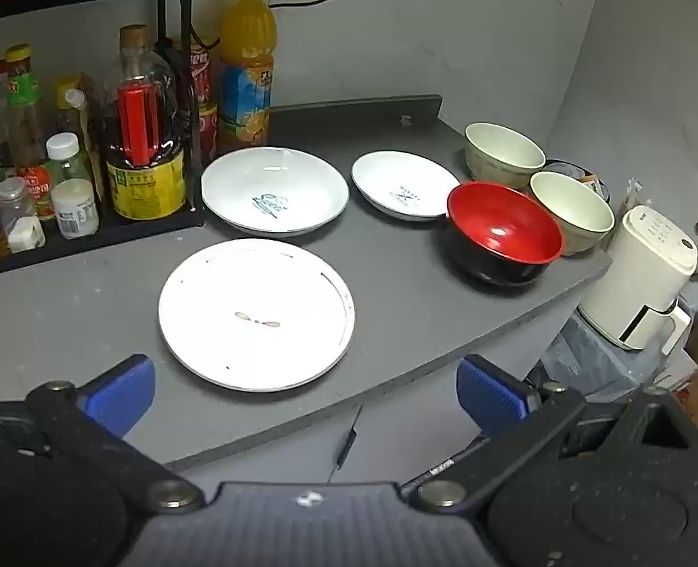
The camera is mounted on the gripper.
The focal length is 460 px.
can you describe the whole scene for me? it's a kitchen-like spot with a dark grey counter holding white plates and several bowls. bottles and jars of seasonings sit on a black rack to the left, next to a big bottle with an orange-yellow drink. a cream-colored appliance with a handle stands off to the right, below the counter.
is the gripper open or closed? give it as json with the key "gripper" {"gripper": "open"}
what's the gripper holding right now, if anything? nothing at all
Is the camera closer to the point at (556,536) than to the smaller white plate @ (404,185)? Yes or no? yes
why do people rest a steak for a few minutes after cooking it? resting helps the meat hold onto its juices when you cut it.
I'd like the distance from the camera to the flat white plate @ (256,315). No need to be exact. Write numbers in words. forty-eight centimetres
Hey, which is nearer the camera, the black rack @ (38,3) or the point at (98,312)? the black rack @ (38,3)
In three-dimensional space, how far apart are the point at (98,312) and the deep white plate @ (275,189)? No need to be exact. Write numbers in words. thirty-one centimetres
